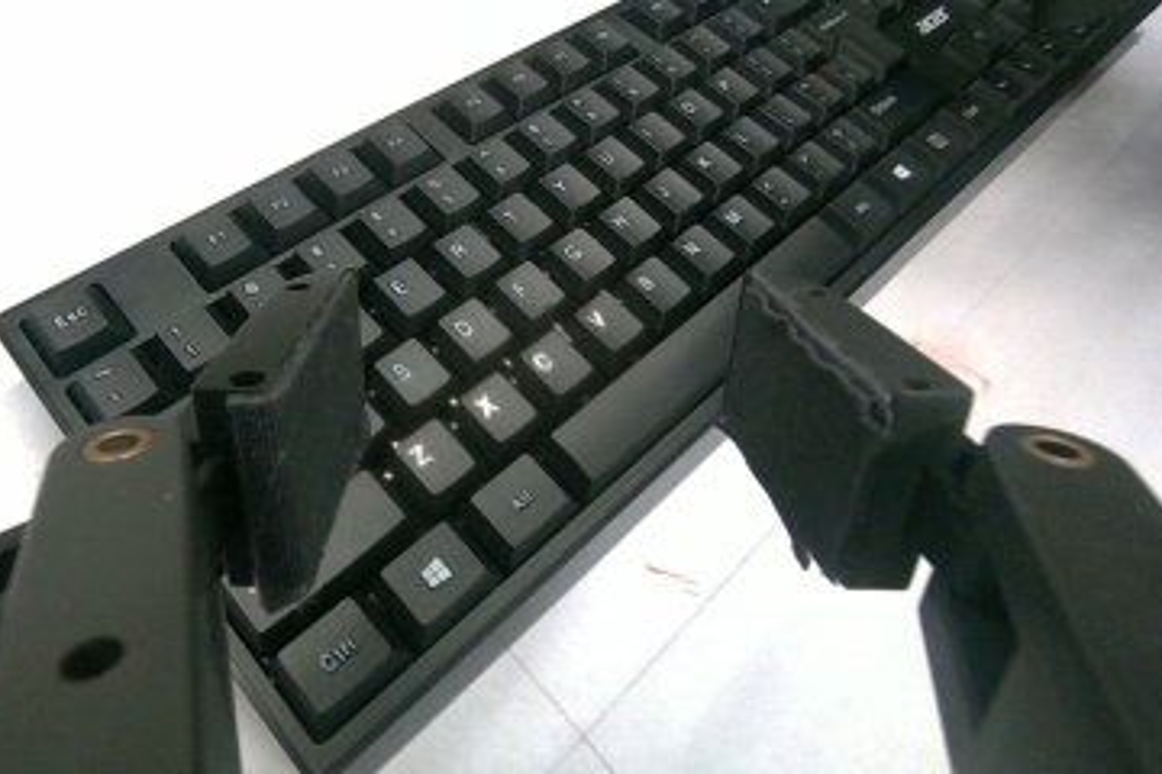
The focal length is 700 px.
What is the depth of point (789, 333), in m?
0.095
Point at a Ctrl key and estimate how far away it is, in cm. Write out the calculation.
Pixel: (340, 662)
Endpoints: (291, 705), (375, 630)
Apparent size = sqrt((375 - 291)**2 + (705 - 630)**2) = 113 px
Physical size ~ 2.0 cm
Depth = focal length * physical size / apparent size = 700 * 2.0 / 113 = 12.4 cm
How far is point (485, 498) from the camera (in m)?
0.149
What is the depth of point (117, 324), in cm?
16.2
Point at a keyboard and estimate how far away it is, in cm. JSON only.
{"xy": [711, 137], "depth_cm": 21.8}
